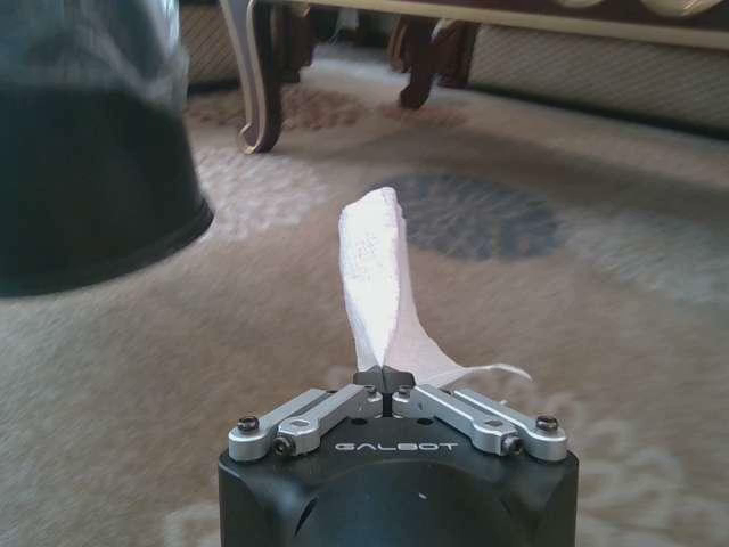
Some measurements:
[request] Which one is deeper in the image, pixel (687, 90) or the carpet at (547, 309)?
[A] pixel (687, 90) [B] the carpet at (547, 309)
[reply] A
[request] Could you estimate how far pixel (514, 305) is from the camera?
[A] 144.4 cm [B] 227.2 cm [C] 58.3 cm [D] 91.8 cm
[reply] C
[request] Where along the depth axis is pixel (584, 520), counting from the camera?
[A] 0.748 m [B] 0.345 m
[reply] B
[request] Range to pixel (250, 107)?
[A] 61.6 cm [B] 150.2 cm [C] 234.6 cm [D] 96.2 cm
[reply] D
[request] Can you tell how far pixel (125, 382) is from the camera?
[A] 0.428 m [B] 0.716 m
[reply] A
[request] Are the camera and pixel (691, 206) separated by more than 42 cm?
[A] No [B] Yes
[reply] B
